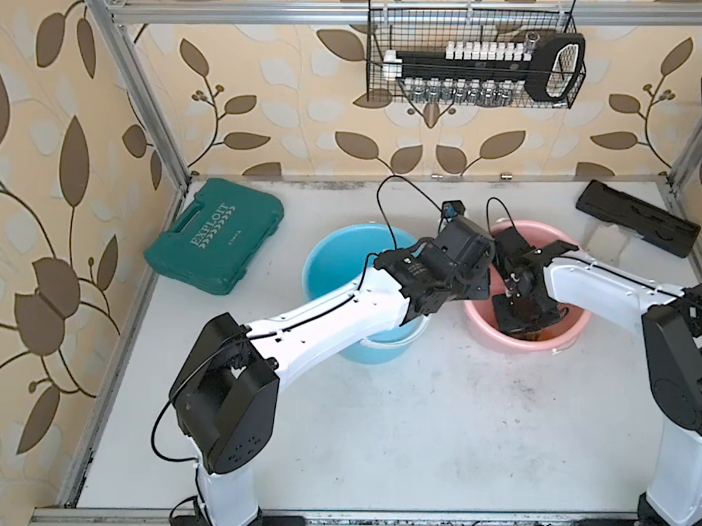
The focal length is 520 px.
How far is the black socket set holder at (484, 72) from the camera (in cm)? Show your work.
Physical span ≈ 10.4 cm
Endpoints: (484, 102), (485, 41)
Span in pixels = √((485 − 484)² + (102 − 41)²) = 61 px
Depth = focal length × physical span ÷ span in pixels = 520 × 10.4 ÷ 61 = 88.7 cm
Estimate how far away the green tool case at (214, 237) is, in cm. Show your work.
Physical span ≈ 24.7 cm
Endpoints: (178, 282), (250, 192)
Span in pixels = √((250 − 178)² + (282 − 192)²) = 115 px
Depth = focal length × physical span ÷ span in pixels = 520 × 24.7 ÷ 115 = 111.7 cm
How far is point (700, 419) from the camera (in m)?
0.501
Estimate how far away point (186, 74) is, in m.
1.050
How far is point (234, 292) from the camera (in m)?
1.037
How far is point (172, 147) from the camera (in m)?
1.181
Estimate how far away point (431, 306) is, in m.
0.620
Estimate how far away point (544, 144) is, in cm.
118.7
